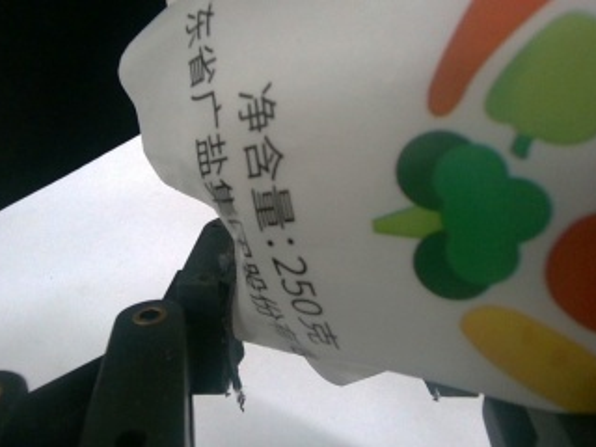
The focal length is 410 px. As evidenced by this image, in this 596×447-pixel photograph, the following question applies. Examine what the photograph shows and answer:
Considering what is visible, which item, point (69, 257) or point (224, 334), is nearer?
point (224, 334)

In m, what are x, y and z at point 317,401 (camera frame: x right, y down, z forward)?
(0.008, 0.071, 0.162)

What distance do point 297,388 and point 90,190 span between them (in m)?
0.255

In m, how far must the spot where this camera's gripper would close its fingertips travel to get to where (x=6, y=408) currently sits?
0.076

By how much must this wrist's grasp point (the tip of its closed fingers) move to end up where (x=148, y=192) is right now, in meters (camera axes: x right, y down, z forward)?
(-0.123, -0.031, 0.201)

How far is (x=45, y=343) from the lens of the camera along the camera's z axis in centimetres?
20.3

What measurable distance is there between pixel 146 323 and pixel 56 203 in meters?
0.301

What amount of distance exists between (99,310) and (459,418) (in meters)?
0.182

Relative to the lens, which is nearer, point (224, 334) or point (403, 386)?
point (224, 334)

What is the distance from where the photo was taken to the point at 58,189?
13.42 inches

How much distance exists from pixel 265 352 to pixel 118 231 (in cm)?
15.2

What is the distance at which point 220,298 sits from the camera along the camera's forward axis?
0.277 feet

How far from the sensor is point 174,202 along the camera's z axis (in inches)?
11.66

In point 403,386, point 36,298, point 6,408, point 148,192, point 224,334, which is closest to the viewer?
point 6,408

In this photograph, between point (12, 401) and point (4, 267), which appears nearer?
point (12, 401)

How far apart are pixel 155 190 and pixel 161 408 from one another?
28.0 cm

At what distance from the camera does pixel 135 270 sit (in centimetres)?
24.0

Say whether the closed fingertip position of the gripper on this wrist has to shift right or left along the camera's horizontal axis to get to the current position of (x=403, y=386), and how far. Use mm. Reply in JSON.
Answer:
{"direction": "right", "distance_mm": 37}

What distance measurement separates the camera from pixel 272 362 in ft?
0.586

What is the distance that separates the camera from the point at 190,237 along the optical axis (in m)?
0.259

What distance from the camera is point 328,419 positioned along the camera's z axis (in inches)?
6.12

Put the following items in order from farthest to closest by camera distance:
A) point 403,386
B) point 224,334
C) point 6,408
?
point 403,386 > point 224,334 > point 6,408

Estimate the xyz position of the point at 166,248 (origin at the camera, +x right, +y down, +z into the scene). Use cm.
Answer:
(-8.3, 1.6, 25.2)

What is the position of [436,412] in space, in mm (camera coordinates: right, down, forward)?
(52, 71, 153)

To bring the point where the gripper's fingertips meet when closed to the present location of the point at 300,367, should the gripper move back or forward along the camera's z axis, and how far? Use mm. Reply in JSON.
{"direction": "forward", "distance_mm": 62}

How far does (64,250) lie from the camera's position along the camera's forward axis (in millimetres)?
266

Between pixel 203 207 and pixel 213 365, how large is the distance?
0.699ft
